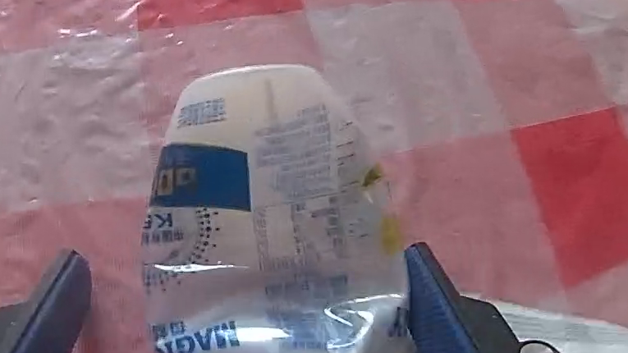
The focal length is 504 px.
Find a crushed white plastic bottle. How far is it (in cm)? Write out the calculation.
Pixel: (266, 244)
Opposite edges: (142, 279), (403, 250)
Size in pixels = √((403 - 142)² + (279 - 250)²) = 263 px
Real size ≈ 5.8 cm
Depth = focal length · real size / size in pixels = 504 · 5.8 / 263 = 11.1 cm
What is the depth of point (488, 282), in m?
0.124
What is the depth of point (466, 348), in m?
0.076
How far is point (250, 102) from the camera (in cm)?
11.1
